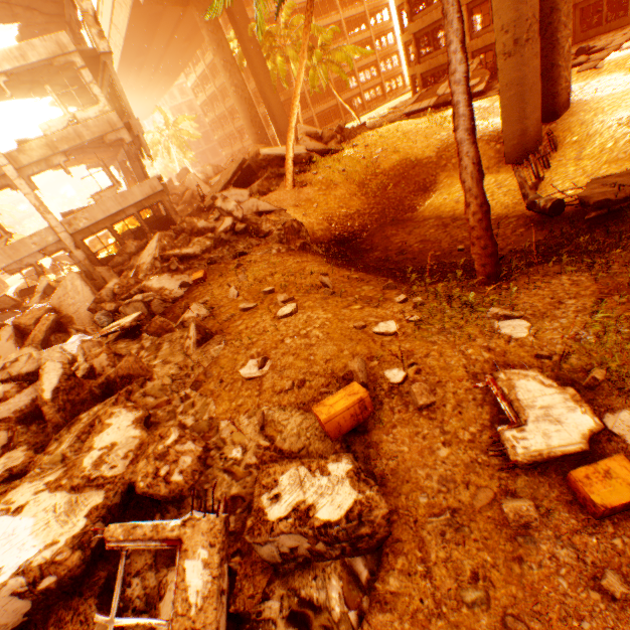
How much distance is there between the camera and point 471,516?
327 centimetres

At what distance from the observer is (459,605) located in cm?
284

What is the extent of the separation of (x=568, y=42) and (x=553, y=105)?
2.37 metres

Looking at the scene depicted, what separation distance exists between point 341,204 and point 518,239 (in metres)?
8.73

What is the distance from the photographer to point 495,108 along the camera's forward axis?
19.9 metres

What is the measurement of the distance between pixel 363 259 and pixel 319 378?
7728mm

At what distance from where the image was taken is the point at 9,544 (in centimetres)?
377

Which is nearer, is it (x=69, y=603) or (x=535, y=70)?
(x=69, y=603)

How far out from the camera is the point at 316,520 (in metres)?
3.27

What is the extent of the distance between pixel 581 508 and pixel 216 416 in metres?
4.87

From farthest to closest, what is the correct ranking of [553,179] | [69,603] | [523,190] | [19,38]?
1. [19,38]
2. [553,179]
3. [523,190]
4. [69,603]

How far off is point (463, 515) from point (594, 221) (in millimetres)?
8955

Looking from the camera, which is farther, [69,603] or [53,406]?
[53,406]

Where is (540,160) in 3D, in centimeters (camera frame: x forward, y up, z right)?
(1373, 662, 968)

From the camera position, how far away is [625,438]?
10.8 feet

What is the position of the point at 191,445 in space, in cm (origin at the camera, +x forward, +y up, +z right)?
(478, -193, -182)

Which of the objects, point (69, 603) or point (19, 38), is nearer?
point (69, 603)

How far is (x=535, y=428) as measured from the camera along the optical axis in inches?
137

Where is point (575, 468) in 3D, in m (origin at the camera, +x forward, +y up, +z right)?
(3.25, -1.55, 2.63)

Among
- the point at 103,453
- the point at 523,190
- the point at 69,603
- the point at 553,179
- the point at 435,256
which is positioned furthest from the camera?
the point at 553,179

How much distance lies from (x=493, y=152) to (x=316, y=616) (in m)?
20.0

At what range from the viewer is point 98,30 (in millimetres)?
14020

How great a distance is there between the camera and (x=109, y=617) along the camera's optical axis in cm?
319
